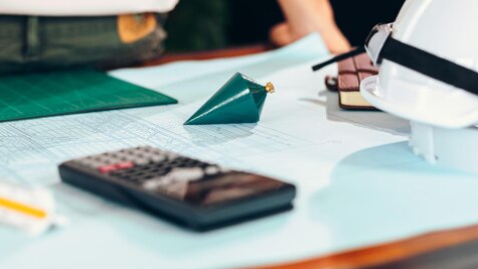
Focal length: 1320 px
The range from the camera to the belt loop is 137 cm.
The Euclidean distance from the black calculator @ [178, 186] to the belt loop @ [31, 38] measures 53 cm.
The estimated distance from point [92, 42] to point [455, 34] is 54 cm.
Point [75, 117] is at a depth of 115 cm.
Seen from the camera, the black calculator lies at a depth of 88 cm.
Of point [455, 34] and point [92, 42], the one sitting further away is point [92, 42].
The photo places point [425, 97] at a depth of 96 cm.
